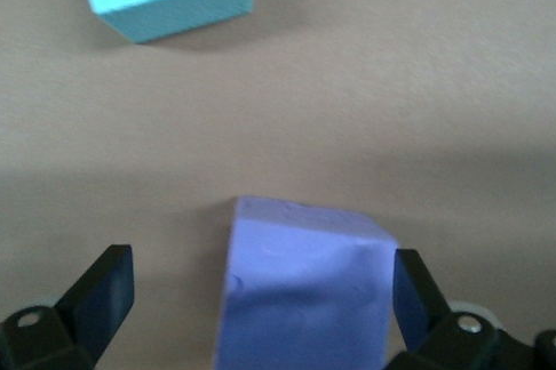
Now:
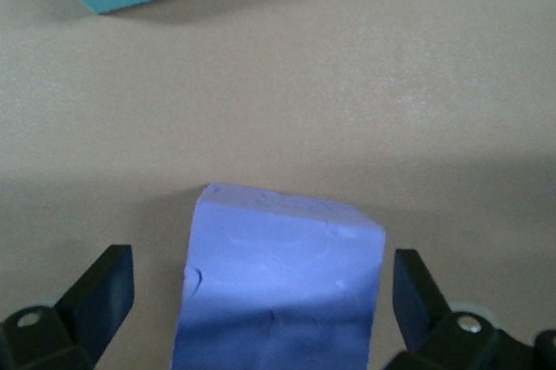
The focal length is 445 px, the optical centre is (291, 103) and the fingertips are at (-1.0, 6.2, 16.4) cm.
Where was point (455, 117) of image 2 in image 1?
[459, 133]
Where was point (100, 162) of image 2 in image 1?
[139, 177]
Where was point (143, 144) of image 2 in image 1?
[178, 161]
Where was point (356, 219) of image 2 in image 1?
[371, 231]
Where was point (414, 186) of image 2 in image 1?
[421, 197]
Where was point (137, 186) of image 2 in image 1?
[174, 199]
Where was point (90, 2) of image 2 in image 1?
[131, 35]
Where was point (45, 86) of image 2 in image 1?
[88, 109]
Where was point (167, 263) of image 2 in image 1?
[202, 268]
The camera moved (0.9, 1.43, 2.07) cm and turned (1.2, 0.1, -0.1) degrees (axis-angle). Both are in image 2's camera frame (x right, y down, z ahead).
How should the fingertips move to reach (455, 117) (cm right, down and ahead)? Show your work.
Same point in image 1: (459, 133)
Lens distortion: small
Corrected for the turn = (459, 133) rotated by (-1.2, -0.1, 0.1) degrees = (458, 143)
Parallax in y = 143 - 117 = 26 px
Pixels from centre = 143 - 103 = 40 px
Depth = (focal length * move down - pixels from centre * move ahead) / parallax = (445 * 1.43 - 40 * 2.07) / 26 = (636.35 - 82.8) / 26 = 553.55 / 26 = 21.3 cm
Right of the camera = (x - centre x) * depth / focal length = (455 - 291) * 21.3 / 445 = 7.8 cm
Down from the camera = (y - centre y) * depth / focal length = (117 - 103) * 21.3 / 445 = 0.7 cm
From the fingertips = (right, down, depth) - fingertips = (7.8, 0.7, 21.3) - (-1.0, 6.2, 16.4) = (8.8, -5.5, 4.9) cm
Is that point where the fingertips would close? no
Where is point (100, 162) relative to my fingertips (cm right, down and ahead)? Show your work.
Same point in image 1: (139, 177)
Lens distortion: small
Corrected for the turn = (139, 177) rotated by (-1.2, -0.1, 0.1) degrees = (137, 186)
Parallax in x = 137 - 100 = 37 px
Pixels from centre = 137 - 291 = -154 px
Depth = (focal length * move right - pixels from centre * move ahead) / parallax = (445 * 0.9 - (-154) * 2.07) / 37 = (400.5 - (-318.78)) / 37 = 719.28 / 37 = 19.4 cm
Right of the camera = (x - centre x) * depth / focal length = (100 - 291) * 19.4 / 445 = -8.3 cm
Down from the camera = (y - centre y) * depth / focal length = (162 - 103) * 19.4 / 445 = 2.6 cm
From the fingertips = (right, down, depth) - fingertips = (-8.3, 2.6, 19.4) - (-1.0, 6.2, 16.4) = (-7.3, -3.6, 3.0) cm
Is that point where the fingertips would close? no
